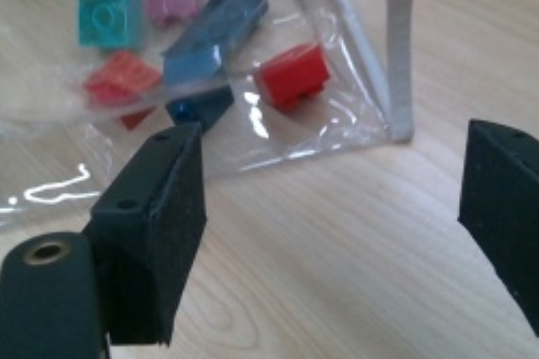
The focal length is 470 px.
breadth of the red block near (293,76) (cm): 2.4
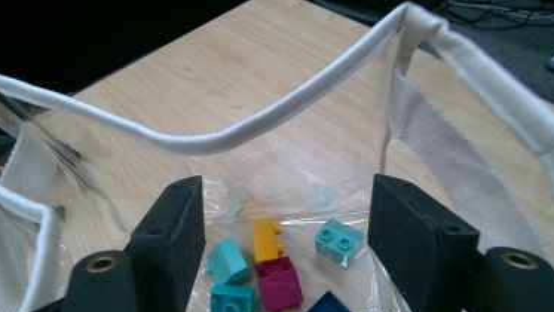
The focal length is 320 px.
breadth of the magenta brick near (278,280) (cm): 3.0
